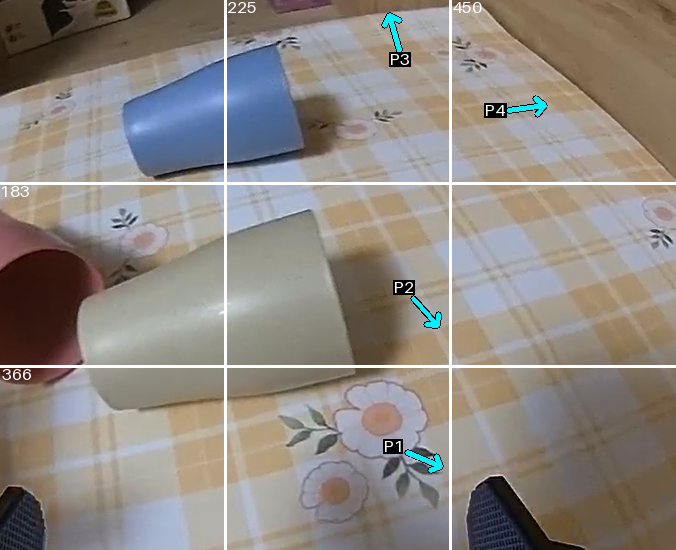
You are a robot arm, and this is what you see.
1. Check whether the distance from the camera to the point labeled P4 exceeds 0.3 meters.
Yes
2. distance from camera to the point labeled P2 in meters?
0.279
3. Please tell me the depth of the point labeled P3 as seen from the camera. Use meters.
0.542
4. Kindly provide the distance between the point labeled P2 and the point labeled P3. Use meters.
0.385
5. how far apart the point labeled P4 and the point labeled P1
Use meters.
0.310
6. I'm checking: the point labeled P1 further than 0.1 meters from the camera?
Yes
